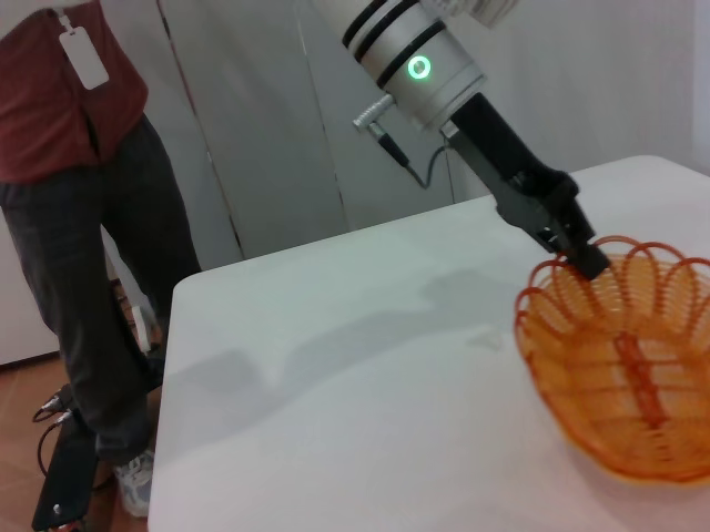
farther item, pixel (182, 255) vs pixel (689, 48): Pixel (182, 255)
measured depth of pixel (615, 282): 48.9 centimeters
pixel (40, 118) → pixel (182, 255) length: 47.6 centimeters
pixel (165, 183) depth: 144.0 centimeters
